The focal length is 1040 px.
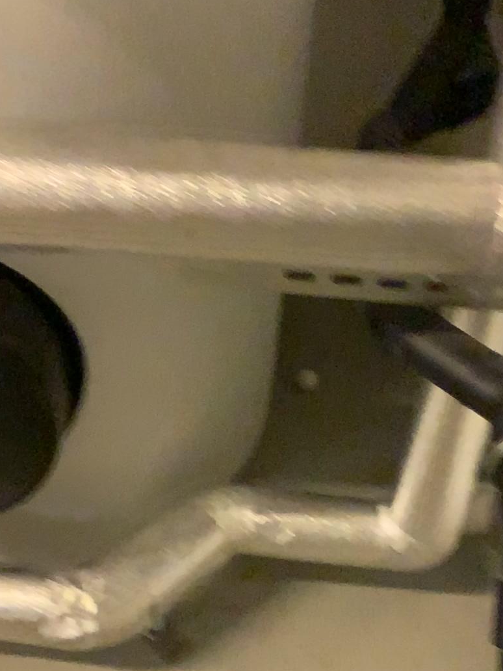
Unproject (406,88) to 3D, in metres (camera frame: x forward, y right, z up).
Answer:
(1.54, 0.22, 0.36)

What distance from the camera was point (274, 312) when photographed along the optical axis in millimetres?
1813

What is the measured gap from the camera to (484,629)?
157cm

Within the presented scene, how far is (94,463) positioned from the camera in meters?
1.51

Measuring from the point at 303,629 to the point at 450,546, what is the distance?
0.88ft

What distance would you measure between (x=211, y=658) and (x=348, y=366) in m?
0.72

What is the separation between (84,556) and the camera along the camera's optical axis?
1534 millimetres

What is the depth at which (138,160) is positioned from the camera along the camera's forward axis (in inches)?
36.7

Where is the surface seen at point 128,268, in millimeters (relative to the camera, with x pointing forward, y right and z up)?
(1341, -158, 86)

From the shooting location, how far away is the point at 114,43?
112 cm

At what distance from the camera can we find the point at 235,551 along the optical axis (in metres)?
1.50

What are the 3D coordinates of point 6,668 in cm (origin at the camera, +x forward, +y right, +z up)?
(144, -35, -47)

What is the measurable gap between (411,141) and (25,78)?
73 centimetres

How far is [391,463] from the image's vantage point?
1800 millimetres

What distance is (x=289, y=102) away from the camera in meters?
1.36
